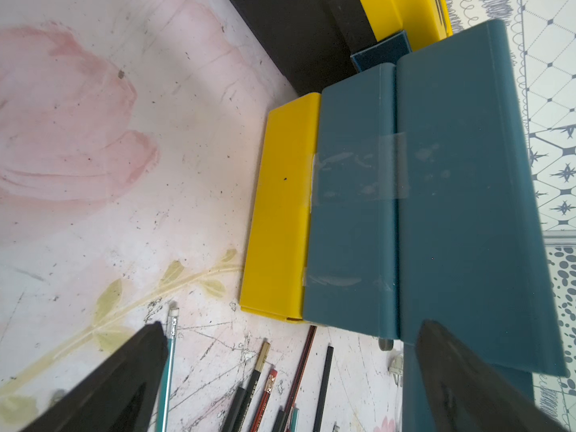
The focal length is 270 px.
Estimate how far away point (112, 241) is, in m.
0.187
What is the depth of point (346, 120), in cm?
24.1
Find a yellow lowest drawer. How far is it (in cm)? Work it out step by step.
Location: (283, 211)
Edges: (270, 317), (287, 103)
Apparent span = √((287 − 270)² + (317 − 103)²) = 215 px
True span ≈ 20.2 cm
Distance from the camera = focal length × true span / apparent span = 270 × 20.2 / 215 = 25.4 cm
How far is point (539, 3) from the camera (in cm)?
35.9
